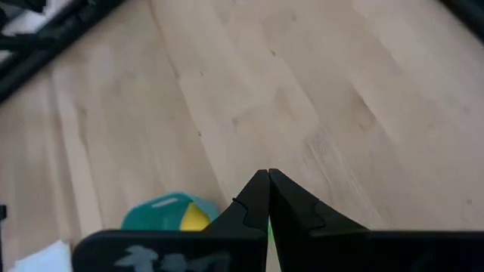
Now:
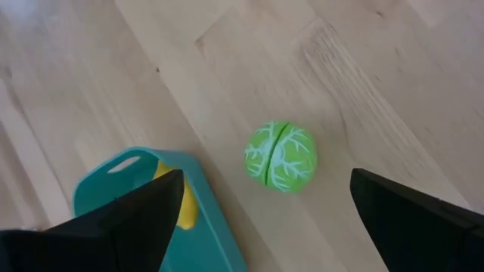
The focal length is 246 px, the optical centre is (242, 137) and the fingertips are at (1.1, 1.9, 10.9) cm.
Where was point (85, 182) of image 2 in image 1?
[133, 211]
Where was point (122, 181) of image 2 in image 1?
[159, 214]
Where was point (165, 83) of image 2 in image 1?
[203, 144]
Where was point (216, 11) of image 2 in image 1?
[251, 102]
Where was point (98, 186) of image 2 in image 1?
[142, 215]
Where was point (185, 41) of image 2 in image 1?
[224, 118]
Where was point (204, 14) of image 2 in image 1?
[242, 102]
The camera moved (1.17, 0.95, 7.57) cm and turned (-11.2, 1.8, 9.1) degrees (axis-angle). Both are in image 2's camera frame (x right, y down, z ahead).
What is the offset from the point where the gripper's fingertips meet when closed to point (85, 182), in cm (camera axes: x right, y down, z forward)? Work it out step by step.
Match in image 1: (133, 211)
Lens distortion: small
Corrected for the turn = (133, 211) rotated by (11.2, -1.8, -9.1) degrees = (138, 178)
Parallax in x = 138 - 85 = 53 px
Pixels from centre = 138 - 242 = -104 px
Depth = (focal length * move right - pixels from centre * move ahead) / parallax = (246 * 1.17 - (-104) * 7.57) / 53 = (287.82 - (-787.28)) / 53 = 1075.1 / 53 = 20.3 cm
Right of the camera ~ -13.1 cm
Down from the camera ~ 3.8 cm
From the fingertips = (right, down, depth) - fingertips = (-13.1, 3.8, 20.3) - (1.1, 1.9, 10.9) = (-14.2, 1.9, 9.4) cm
Between the fingers? no
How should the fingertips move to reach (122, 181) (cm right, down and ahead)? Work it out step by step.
Match in image 1: (159, 214)
Lens distortion: small
Corrected for the turn = (159, 214) rotated by (11.2, -1.8, -9.1) degrees = (163, 176)
Parallax in x = 163 - 122 = 41 px
Pixels from centre = 163 - 242 = -79 px
Depth = (focal length * move right - pixels from centre * move ahead) / parallax = (246 * 1.17 - (-79) * 7.57) / 41 = (287.82 - (-598.03)) / 41 = 885.85 / 41 = 21.6 cm
Right of the camera = (x - centre x) * depth / focal length = (122 - 242) * 21.6 / 246 = -10.5 cm
Down from the camera = (y - centre y) * depth / focal length = (181 - 137) * 21.6 / 246 = 3.9 cm
From the fingertips = (right, down, depth) - fingertips = (-10.5, 3.9, 21.6) - (1.1, 1.9, 10.9) = (-11.6, 2.0, 10.7) cm
Between the fingers? no
